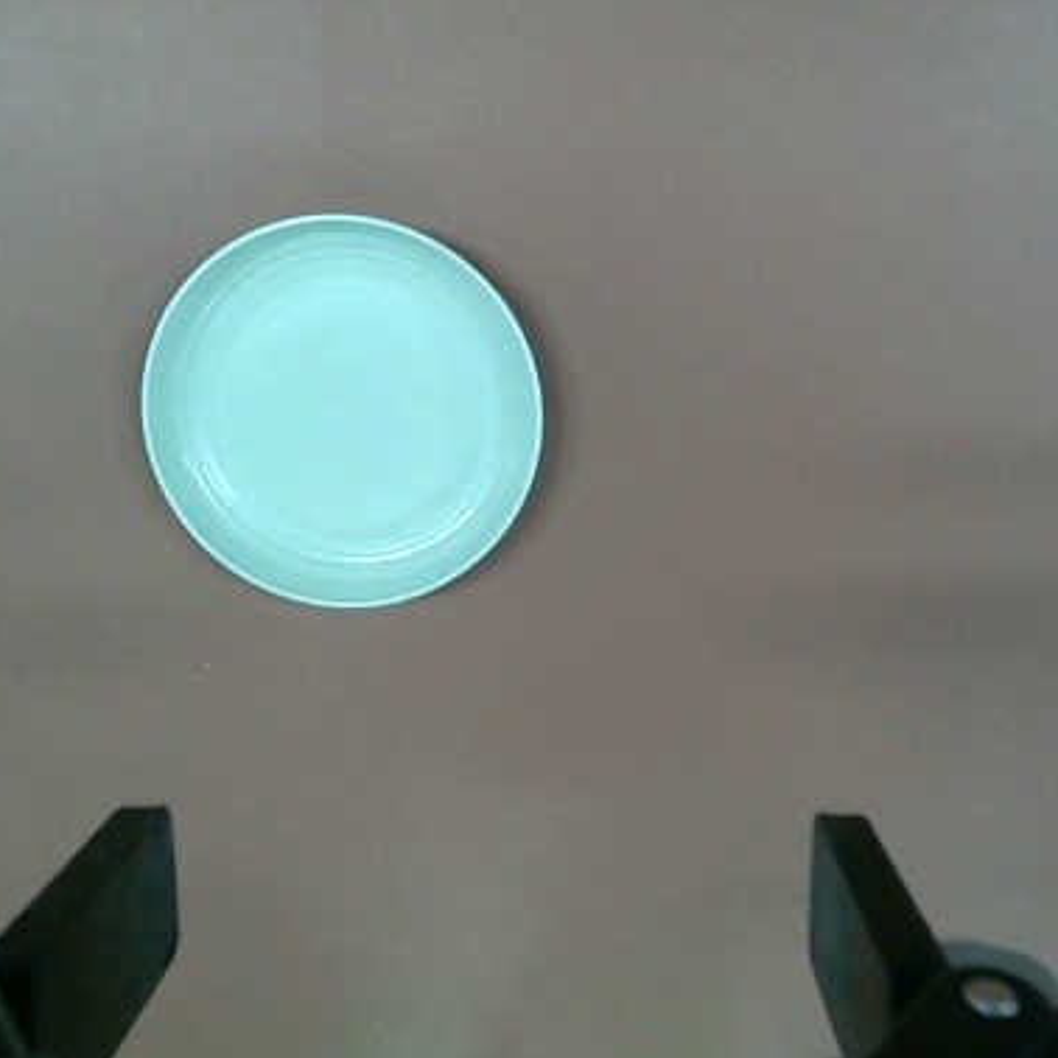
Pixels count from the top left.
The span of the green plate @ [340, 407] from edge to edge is 0.20 metres.
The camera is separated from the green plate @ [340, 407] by 0.55 metres.
